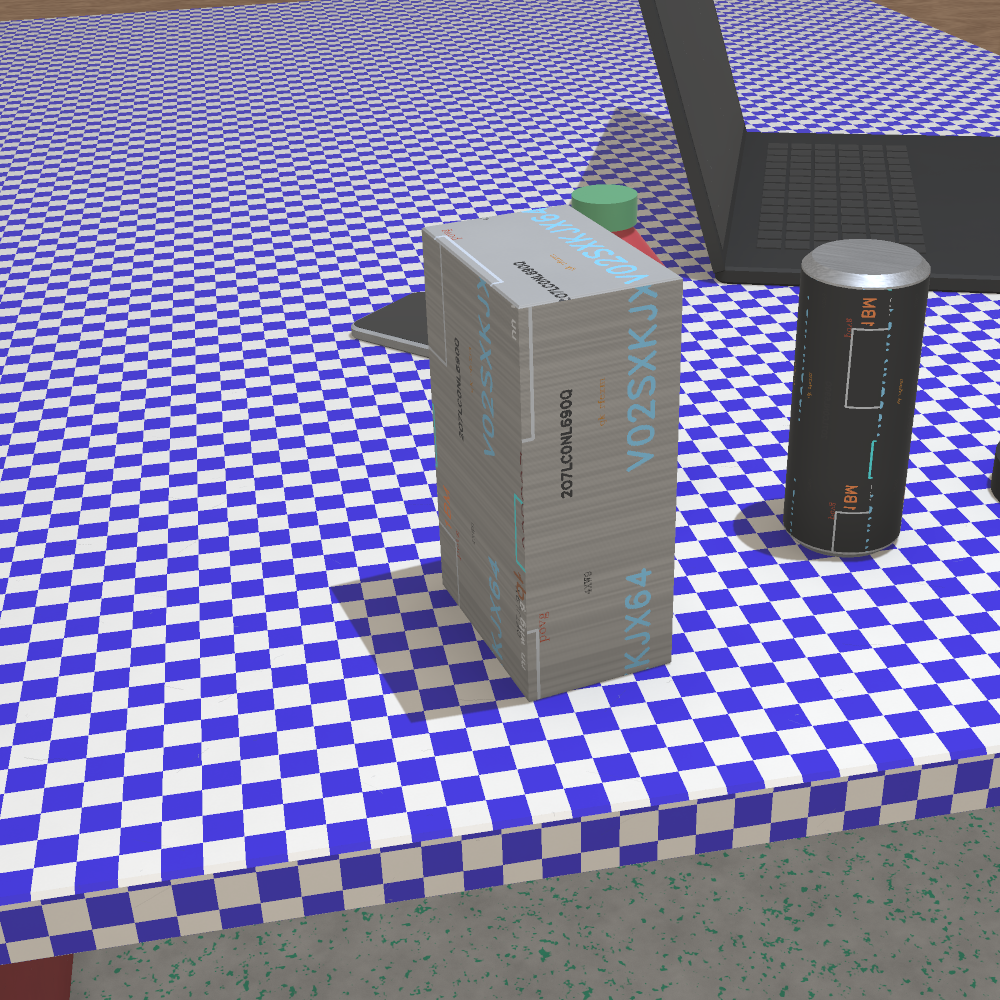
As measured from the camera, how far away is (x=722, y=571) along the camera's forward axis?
0.649m

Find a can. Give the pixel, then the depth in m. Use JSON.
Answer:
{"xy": [854, 394], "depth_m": 0.613}

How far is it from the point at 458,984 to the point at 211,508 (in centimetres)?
103.1

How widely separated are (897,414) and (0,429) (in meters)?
0.480

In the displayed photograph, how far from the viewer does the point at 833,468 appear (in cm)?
63.3

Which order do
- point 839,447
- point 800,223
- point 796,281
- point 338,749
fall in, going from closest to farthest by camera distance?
point 338,749, point 839,447, point 796,281, point 800,223

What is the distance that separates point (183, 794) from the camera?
52.7 centimetres

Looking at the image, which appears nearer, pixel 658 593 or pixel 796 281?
pixel 658 593

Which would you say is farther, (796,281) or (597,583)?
(796,281)

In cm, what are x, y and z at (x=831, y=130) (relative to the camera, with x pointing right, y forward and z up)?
(29.4, 128.9, 32.7)

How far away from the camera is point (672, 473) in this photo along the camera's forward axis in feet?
1.790

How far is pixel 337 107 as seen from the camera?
4.656 ft

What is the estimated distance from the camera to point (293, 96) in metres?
1.465

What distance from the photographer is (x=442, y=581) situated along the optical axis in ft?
2.115

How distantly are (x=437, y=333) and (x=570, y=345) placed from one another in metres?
0.089

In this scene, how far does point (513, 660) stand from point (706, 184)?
0.479 meters

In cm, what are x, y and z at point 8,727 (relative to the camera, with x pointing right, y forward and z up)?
(-19.1, 56.5, -8.8)

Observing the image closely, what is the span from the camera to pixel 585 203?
25.65 inches
